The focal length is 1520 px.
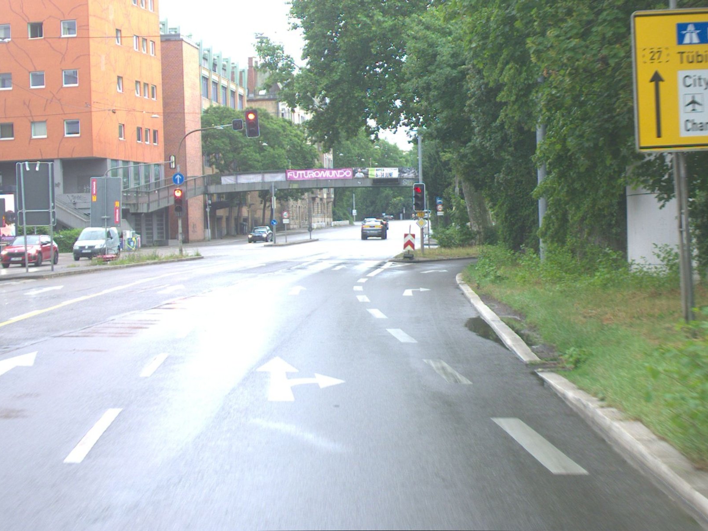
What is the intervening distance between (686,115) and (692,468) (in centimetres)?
722

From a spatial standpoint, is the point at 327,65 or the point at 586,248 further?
the point at 327,65

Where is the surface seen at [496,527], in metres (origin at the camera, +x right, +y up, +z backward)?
(0.77, -1.41, -8.24)

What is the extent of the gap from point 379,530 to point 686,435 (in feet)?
11.0

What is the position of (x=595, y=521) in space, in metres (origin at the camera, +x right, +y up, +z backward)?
(1.33, -1.41, -8.37)

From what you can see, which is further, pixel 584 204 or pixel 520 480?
pixel 584 204

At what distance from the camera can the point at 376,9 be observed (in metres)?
75.5

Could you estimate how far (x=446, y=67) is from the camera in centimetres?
5182

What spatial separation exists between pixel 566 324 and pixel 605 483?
12.2 meters

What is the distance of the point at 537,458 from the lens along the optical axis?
10.7 metres

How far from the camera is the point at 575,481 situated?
9.66 m

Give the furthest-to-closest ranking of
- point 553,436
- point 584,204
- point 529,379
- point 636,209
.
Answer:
point 636,209
point 584,204
point 529,379
point 553,436

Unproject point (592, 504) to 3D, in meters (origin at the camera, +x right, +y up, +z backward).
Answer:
(1.39, -1.38, -8.84)

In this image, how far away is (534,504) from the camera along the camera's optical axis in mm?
8975

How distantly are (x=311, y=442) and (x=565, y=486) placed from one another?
2.56 meters

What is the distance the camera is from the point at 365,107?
78871mm

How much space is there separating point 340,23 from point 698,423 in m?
68.0

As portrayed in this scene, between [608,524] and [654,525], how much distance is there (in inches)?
10.2

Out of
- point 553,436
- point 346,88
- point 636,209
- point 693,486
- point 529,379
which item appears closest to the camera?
point 693,486

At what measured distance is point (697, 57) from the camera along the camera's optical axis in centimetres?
1607

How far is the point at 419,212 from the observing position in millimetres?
68543

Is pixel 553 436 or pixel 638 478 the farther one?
pixel 553 436

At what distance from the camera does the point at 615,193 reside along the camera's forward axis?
107 feet
